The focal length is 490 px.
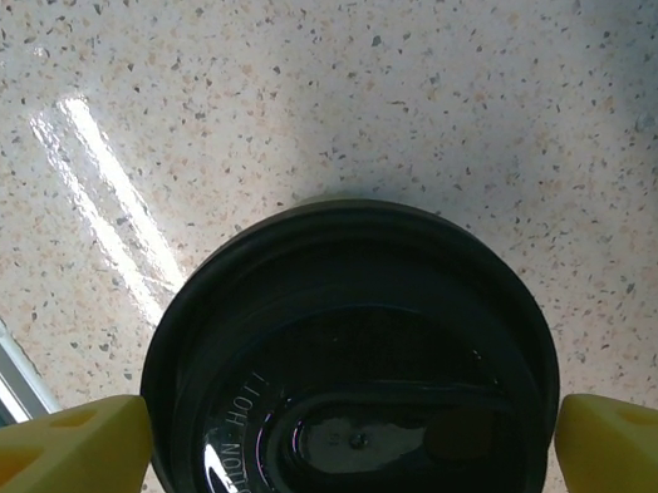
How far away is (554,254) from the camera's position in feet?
0.691

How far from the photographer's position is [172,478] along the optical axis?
0.320 ft

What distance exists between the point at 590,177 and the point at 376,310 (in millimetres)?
162

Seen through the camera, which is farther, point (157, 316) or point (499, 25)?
point (157, 316)

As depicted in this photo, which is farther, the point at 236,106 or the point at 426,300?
the point at 236,106

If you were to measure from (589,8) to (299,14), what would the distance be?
4.45 inches

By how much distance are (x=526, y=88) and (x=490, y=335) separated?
5.66 inches

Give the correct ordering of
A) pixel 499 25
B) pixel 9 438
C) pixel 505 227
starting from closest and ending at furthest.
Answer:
pixel 9 438 → pixel 499 25 → pixel 505 227

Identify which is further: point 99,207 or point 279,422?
point 99,207

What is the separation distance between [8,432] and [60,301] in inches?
5.86

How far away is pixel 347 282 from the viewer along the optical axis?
8.3 cm

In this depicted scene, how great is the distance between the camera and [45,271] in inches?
8.15

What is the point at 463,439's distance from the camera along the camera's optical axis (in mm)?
92

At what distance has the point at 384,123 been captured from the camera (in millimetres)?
195

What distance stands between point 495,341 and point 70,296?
7.35 inches

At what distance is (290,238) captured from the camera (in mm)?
94

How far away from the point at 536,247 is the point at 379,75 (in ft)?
0.326

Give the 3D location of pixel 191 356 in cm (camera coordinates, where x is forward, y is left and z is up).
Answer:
(9.1, 2.5, -2.0)

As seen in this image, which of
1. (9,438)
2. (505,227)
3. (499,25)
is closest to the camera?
(9,438)

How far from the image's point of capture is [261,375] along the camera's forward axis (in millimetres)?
86

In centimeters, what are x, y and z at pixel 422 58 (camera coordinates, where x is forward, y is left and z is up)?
(18.9, -3.7, 7.4)

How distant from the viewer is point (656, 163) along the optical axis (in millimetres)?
201

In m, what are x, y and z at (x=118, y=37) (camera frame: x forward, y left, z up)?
(0.185, 0.079, 0.079)
